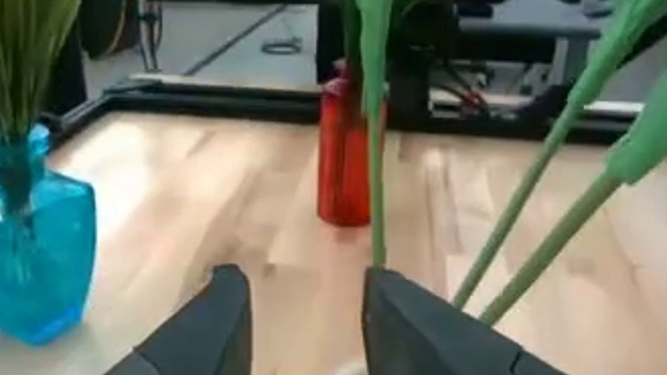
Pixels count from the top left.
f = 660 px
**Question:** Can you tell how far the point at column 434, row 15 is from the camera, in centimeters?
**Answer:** Around 72.8 centimeters.

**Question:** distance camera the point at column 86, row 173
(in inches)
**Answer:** Around 24.3 inches.

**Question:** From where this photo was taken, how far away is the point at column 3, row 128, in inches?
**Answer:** Around 13.0 inches.

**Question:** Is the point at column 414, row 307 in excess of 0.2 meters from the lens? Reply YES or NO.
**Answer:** NO.

